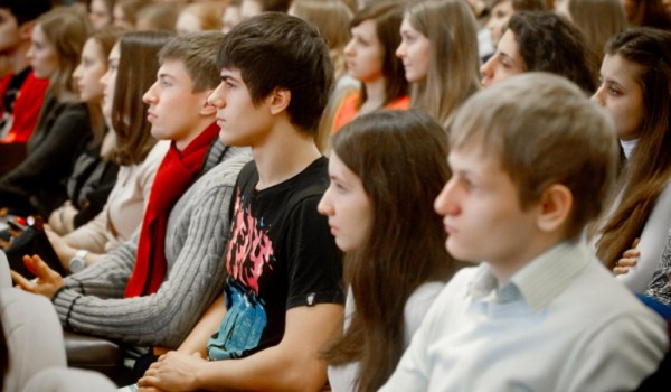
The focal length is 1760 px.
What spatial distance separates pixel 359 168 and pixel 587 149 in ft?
2.62

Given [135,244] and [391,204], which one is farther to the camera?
[135,244]

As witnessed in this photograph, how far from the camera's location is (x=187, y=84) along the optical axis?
4.67 m

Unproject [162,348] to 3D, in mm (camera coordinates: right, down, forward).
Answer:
(-421, 372, 4282)

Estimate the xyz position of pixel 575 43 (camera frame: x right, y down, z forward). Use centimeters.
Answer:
(69, -44, 507)

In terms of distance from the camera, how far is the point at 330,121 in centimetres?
704

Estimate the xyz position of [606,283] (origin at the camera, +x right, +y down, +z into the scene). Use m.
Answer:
(0.37, 0.12, 2.40)

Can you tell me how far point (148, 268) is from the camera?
15.1 feet

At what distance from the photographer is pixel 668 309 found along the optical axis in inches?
126

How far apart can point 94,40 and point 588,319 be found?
15.1ft

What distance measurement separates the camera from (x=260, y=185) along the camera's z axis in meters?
3.87

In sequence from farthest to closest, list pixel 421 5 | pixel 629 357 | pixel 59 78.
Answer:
pixel 59 78
pixel 421 5
pixel 629 357

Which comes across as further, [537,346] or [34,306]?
[34,306]

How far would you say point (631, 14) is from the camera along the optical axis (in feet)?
24.8

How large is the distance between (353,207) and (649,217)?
117cm

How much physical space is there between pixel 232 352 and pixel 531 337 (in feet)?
5.02

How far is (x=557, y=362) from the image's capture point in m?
2.34

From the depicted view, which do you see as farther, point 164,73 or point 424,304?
point 164,73

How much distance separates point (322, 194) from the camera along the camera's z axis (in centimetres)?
363

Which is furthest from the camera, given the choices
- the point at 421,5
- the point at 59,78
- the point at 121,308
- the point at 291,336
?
the point at 59,78

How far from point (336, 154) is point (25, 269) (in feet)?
6.83

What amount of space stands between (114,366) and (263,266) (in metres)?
0.66

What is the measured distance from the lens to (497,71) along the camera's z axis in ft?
17.6
